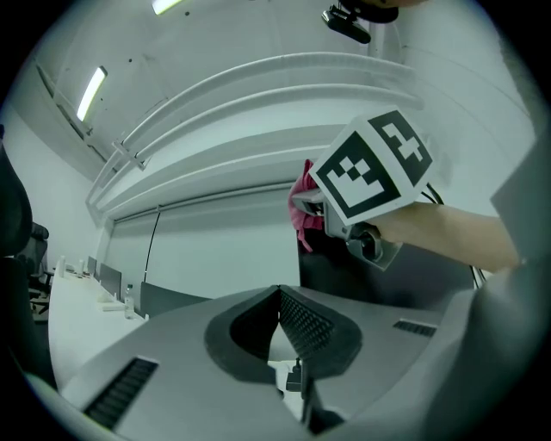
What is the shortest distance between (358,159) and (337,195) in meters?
0.036

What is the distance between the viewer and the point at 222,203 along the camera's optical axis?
3.426 ft

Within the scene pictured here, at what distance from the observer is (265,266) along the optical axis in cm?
77.7

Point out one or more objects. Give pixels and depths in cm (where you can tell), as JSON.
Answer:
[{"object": "monitor", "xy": [392, 280]}, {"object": "cloth", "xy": [303, 216], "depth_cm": 24.1}]

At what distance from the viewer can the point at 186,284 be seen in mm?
832

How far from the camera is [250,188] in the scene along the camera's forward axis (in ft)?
3.329

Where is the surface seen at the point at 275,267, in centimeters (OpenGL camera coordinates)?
(0.0, -28.3, -76.1)

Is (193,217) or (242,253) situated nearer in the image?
(242,253)

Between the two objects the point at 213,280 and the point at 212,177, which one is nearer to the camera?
the point at 213,280

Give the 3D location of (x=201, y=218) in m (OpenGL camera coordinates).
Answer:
(-0.641, 0.022, -1.038)

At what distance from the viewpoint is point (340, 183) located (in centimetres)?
9.5

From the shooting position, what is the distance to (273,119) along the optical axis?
876mm

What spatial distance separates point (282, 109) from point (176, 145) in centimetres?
117.6

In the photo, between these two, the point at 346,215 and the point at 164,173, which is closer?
the point at 346,215

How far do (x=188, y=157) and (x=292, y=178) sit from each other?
0.913 metres

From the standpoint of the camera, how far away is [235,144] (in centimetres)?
88.6

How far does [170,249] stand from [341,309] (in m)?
1.394

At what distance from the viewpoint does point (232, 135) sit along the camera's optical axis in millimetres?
899
